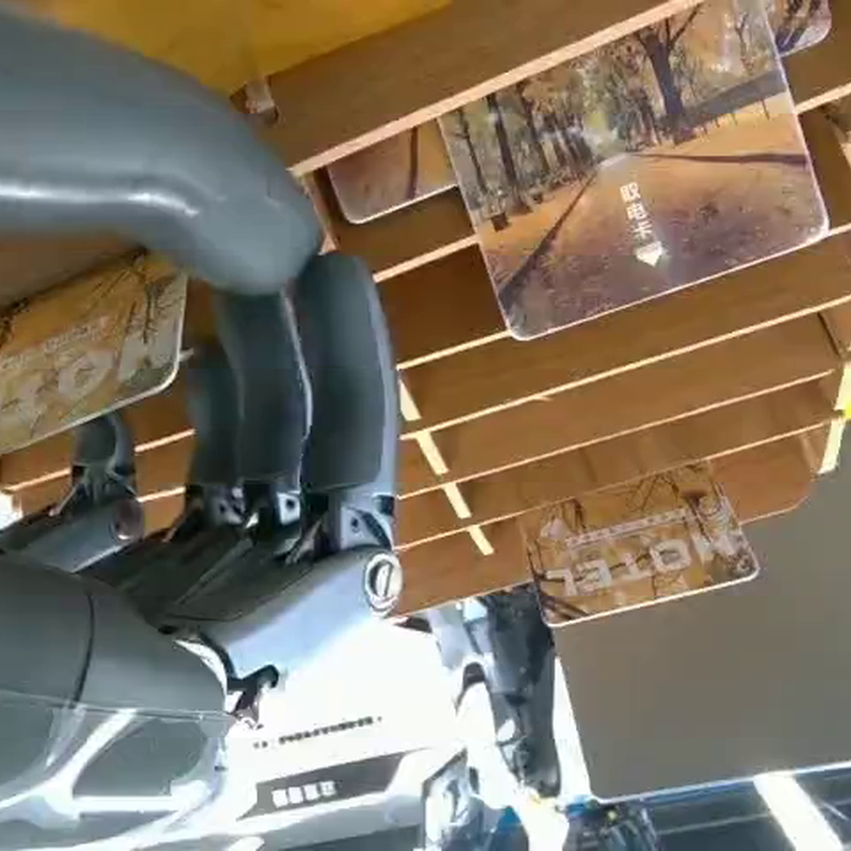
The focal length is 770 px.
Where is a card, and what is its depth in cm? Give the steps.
Pixel: (639, 545)
Endpoints: (531, 576), (734, 518)
Size in pixels = √((734 − 531)² + (576 − 518)²) = 211 px
Real size ≈ 5.5 cm
Depth = focal length × real size / size in pixels = 770 × 5.5 / 211 = 20.1 cm
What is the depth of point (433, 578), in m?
0.248
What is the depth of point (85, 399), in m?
0.118
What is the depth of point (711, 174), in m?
0.131
